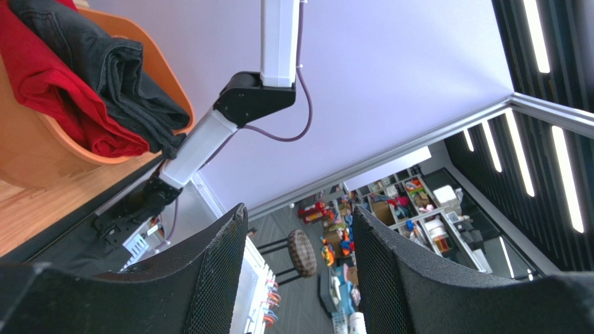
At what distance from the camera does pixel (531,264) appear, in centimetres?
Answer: It's 393.4 centimetres away.
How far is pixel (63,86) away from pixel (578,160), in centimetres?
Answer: Just about 343.2 centimetres.
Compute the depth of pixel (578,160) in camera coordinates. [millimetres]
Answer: 2539 millimetres from the camera.
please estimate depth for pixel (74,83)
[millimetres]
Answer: Maybe 358 millimetres.
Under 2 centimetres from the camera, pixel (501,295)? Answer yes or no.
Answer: No
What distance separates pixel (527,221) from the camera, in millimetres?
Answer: I'd say 4011 millimetres.
